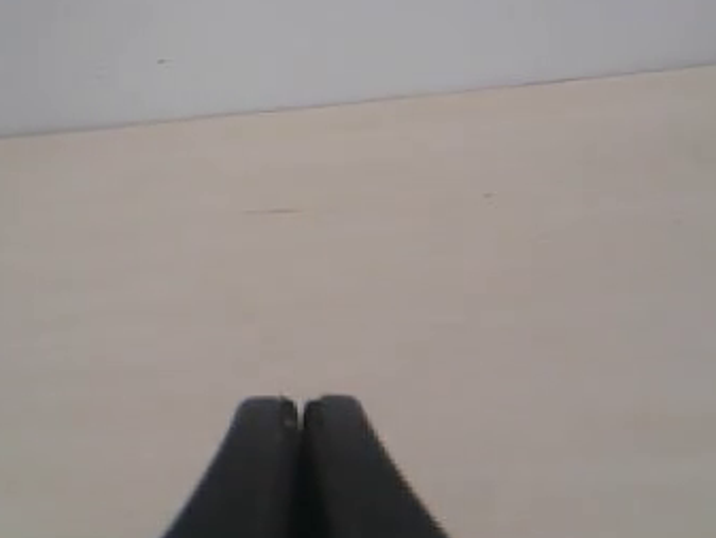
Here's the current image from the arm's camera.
distance the surface at (x=587, y=77) and the surface at (x=71, y=413)
Answer:
43.8 cm
Tell me the distance from the viewpoint to the surface at (x=587, y=77).
Answer:
72.9 cm
Who's farther from the camera here, the surface at (x=71, y=413) or the surface at (x=81, y=77)?
Answer:
the surface at (x=81, y=77)
How far away from the viewer does the surface at (x=20, y=147) sit?
Answer:
69.8 cm
